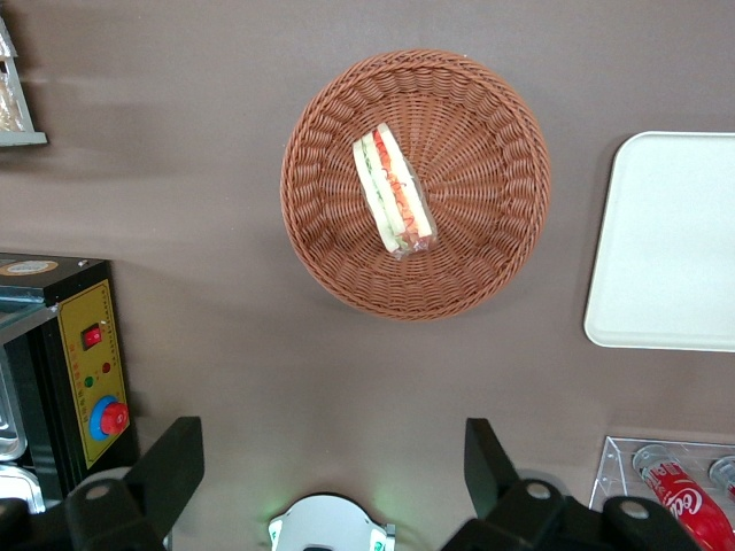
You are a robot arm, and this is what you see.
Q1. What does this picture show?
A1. A robot gripper's view looks down on a wrapped sandwich in a round woven basket, with a white tray, a black machine with a yellow control panel and a clear container of red Coca-Cola bottles or cans around it.

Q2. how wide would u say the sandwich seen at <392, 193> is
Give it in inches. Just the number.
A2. 2.1

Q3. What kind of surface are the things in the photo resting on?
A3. A plain greyish-brown surface

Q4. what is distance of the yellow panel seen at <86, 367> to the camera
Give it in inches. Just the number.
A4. 22.1

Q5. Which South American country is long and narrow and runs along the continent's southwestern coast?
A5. That country is Chile.

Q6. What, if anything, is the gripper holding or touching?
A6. Nothing

